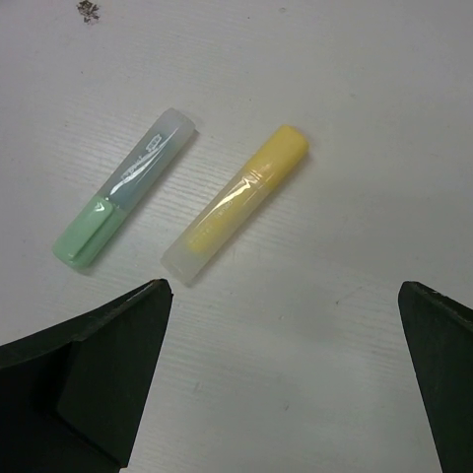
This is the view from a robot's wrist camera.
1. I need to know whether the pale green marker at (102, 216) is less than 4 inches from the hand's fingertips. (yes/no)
No.
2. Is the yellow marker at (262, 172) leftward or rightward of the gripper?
Left.
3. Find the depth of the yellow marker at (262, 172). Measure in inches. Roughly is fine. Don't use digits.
Nine inches.
